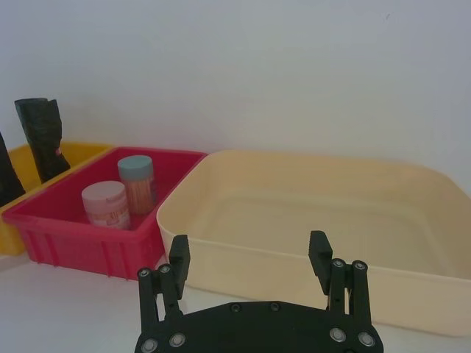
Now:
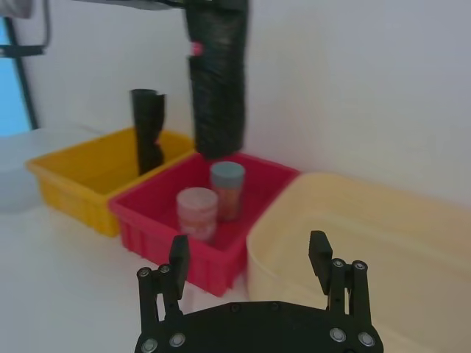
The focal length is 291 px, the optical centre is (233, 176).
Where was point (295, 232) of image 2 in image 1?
[212, 208]
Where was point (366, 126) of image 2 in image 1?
[254, 101]
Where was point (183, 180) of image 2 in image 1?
[93, 183]
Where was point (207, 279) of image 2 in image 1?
[126, 263]
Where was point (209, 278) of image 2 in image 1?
[127, 262]
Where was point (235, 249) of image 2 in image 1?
[145, 226]
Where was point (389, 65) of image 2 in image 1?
[259, 43]
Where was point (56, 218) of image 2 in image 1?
out of view
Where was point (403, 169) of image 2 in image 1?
[292, 133]
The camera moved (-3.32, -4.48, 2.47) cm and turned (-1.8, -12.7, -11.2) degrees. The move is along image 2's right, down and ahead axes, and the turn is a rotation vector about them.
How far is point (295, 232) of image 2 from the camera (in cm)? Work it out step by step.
Same point in image 1: (212, 208)
Lens distortion: small
Corrected for the turn = (212, 208) rotated by (1.8, 12.7, 11.2) degrees = (271, 201)
Disparity in y = 201 - 232 = -31 px
Pixels from centre = 201 - 176 = 25 px
Depth = (focal length * move down - pixels from centre * move ahead) / disparity = (291 * (-4.48) - 25 * 2.47) / (-31) = (-1303.68 - 61.75) / (-31) = -1365.43 / (-31) = 44.0 cm
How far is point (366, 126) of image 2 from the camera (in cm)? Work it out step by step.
Same point in image 1: (254, 101)
Lens distortion: small
Corrected for the turn = (254, 101) rotated by (1.8, 12.7, 11.2) degrees = (337, 100)
Disparity in x = 337 - 366 = -29 px
Pixels from centre = 337 - 233 = 104 px
Depth = (focal length * move right - pixels from centre * move ahead) / disparity = (291 * (-3.32) - 104 * 2.47) / (-29) = (-966.12 - 256.88) / (-29) = -1223 / (-29) = 42.2 cm
